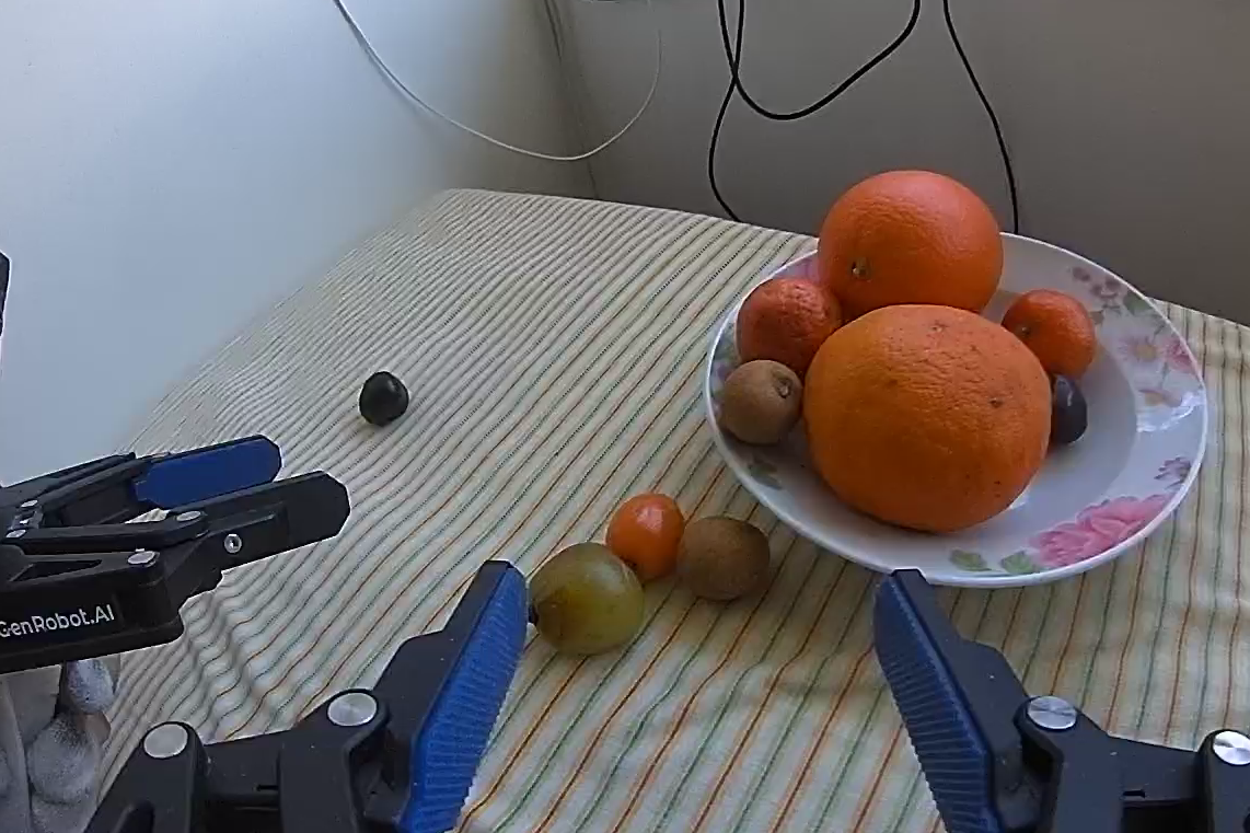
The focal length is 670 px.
From this view, does the kiwi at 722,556 appear narrower than 1 centimeter? Write 1 for yes and 0 for no.

0

State whether the white floral plate at 1100,492 lies to the right or left of the kiwi as seen in the image.

right

